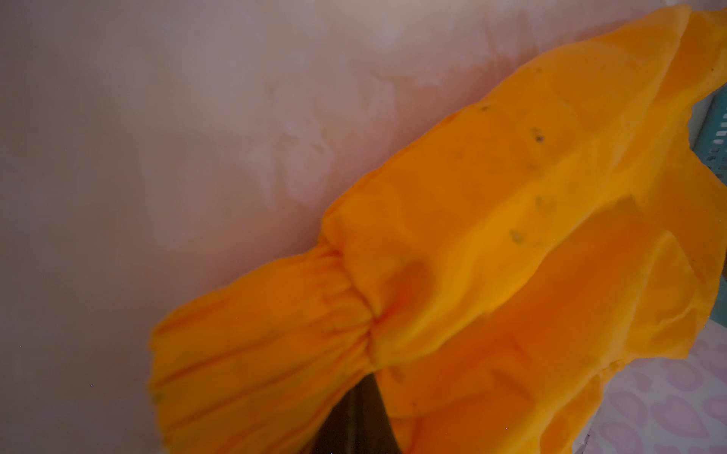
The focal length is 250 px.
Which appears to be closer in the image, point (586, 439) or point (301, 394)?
point (301, 394)

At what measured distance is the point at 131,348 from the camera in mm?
62

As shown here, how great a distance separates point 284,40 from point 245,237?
4.7 cm

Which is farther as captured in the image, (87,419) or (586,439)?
(586,439)

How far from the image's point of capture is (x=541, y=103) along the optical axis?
0.286 ft

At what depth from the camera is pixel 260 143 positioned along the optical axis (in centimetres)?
6.5

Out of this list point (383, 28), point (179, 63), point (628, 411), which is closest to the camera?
point (179, 63)

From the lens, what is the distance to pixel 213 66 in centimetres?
5.6

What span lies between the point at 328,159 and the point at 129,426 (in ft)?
0.278

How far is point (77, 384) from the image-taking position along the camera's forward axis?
2.27 inches

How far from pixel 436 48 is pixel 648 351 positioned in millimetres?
228

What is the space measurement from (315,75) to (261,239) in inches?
1.75

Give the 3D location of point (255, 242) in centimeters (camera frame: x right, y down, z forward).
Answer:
(-2.8, 0.4, 7.1)

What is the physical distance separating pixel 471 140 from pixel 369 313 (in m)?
0.060

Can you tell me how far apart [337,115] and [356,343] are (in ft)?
0.201

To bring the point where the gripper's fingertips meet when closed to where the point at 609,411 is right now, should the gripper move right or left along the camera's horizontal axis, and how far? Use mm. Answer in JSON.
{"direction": "right", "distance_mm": 613}

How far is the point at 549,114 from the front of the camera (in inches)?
3.40

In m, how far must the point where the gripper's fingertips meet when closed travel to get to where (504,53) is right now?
0.132

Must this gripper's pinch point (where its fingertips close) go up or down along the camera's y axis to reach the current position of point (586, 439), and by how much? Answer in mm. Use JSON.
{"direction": "down", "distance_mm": 437}

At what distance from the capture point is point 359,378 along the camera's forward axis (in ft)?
0.253

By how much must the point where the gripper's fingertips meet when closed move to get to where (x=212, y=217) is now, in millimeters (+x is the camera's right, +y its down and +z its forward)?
(-35, -53, -30)

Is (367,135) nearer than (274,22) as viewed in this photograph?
No

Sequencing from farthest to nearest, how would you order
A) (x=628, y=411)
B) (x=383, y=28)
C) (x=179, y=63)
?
(x=628, y=411) > (x=383, y=28) > (x=179, y=63)

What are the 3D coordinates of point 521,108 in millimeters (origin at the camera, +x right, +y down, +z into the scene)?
(56, -37, 86)

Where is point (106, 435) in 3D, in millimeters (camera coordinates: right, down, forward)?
(-62, 49, 63)

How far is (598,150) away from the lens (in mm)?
93

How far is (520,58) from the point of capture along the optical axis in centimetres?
10.8
